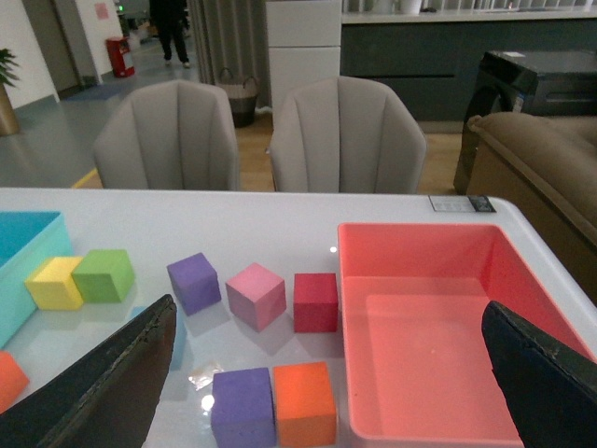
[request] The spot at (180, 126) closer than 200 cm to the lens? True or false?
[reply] True.
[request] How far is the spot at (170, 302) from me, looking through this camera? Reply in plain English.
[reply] Depth: 9.7 cm.
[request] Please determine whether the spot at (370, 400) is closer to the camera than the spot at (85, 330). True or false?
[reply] True.
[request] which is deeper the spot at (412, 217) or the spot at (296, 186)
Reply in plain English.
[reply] The spot at (296, 186) is further.
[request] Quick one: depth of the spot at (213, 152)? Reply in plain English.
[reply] Approximately 111.2 cm.
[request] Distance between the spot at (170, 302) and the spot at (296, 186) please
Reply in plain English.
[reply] Estimated: 95.3 cm.
